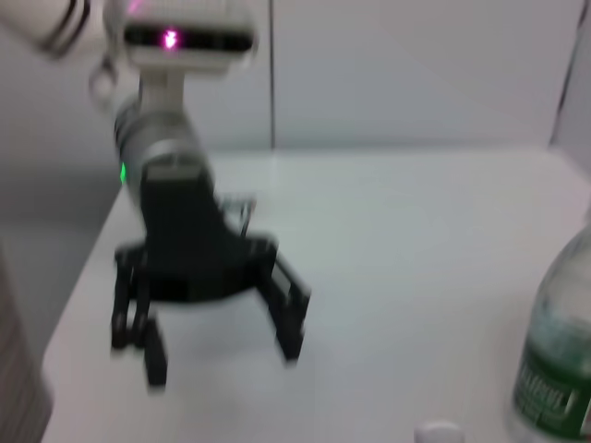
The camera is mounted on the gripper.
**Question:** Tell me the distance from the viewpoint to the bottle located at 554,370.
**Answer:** Looks like 31.8 centimeters.

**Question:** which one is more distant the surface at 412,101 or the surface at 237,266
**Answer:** the surface at 412,101

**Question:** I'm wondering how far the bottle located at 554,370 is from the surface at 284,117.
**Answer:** Around 56.4 centimeters.

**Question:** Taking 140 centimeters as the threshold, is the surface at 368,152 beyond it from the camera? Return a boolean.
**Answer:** false

